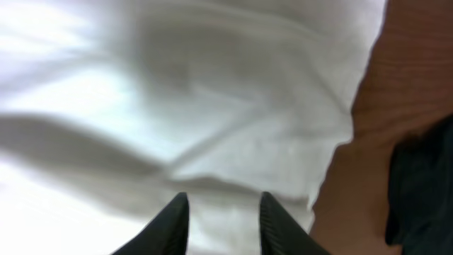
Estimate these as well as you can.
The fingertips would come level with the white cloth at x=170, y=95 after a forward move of seven centimetres.
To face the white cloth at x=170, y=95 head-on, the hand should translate three centimetres left and three centimetres up.
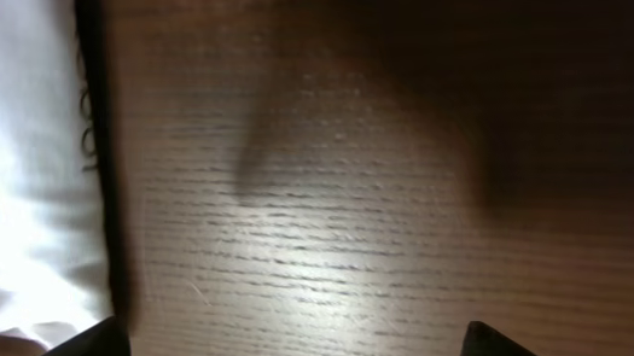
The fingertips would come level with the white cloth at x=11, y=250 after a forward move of six centimetres.
